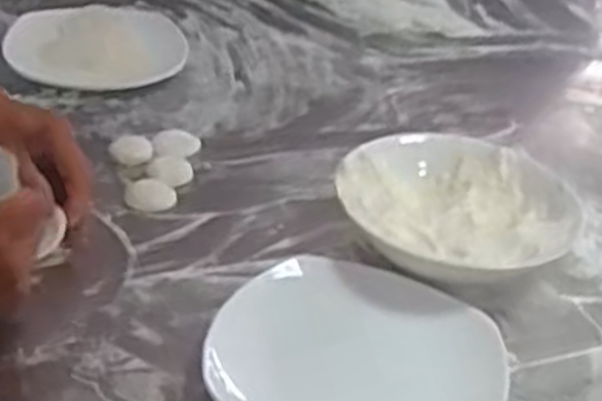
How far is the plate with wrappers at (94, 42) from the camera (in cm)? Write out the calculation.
Edges: (0, 47), (188, 47)
Actual size ~ 19.2 cm
Size in pixels = 188 - 0 = 188 px
Focal length ~ 970 px
Distance from the camera = focal length * actual size / size in pixels = 970 * 19.2 / 188 = 99.1 cm
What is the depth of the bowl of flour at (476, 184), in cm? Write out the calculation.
Edges: (334, 178), (580, 227)
Actual size ~ 18.8 cm
Size in pixels = sqrt((580 - 334)**2 + (227 - 178)**2) = 251 px
Distance from the camera = focal length * actual size / size in pixels = 970 * 18.8 / 251 = 72.7 cm
